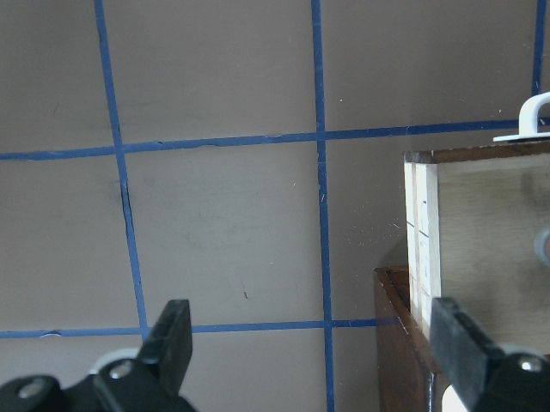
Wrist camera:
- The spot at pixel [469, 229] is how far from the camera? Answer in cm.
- ~35.7 cm.
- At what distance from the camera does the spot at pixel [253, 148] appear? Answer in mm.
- ~472 mm.
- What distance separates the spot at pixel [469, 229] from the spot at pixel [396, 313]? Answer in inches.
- ~4.1 in.
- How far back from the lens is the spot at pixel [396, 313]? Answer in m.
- ~0.386 m.
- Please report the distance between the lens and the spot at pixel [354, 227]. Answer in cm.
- ~48.6 cm.
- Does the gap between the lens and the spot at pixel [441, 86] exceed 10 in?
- Yes.
